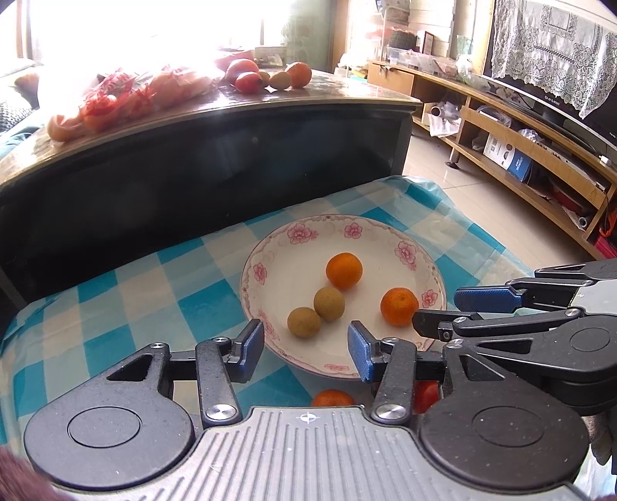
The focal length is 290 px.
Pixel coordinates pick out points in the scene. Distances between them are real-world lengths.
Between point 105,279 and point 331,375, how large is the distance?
256 millimetres

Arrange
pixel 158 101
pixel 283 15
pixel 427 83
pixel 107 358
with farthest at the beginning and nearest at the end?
1. pixel 283 15
2. pixel 427 83
3. pixel 158 101
4. pixel 107 358

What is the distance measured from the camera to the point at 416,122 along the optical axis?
123.3cm

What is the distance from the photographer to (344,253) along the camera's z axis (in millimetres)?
254

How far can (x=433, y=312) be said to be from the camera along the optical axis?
0.517ft

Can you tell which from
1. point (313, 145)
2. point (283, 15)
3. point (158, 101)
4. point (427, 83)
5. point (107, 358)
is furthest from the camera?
point (283, 15)

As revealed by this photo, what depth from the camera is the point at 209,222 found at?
0.309 meters

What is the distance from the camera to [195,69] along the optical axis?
272 mm

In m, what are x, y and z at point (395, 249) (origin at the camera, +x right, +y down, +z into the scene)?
(0.086, -0.013, 0.280)

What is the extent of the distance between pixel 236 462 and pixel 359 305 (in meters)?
0.213

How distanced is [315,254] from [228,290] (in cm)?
9.2

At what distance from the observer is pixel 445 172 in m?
1.099

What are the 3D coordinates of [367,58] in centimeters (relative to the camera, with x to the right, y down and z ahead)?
(37.3, -131.2, 149.0)

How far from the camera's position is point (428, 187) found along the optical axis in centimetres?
37.6

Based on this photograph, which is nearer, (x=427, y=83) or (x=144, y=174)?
(x=144, y=174)

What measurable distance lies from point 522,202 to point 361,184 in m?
1.019

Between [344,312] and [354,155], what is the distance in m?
0.216

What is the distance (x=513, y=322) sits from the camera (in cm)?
9.9

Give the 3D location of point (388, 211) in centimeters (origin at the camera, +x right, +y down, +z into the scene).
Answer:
(10.2, -6.6, 35.8)

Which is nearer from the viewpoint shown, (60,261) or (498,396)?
(498,396)

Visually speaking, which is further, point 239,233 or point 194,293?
point 239,233

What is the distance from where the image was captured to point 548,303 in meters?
0.127

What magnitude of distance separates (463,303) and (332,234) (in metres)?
0.156
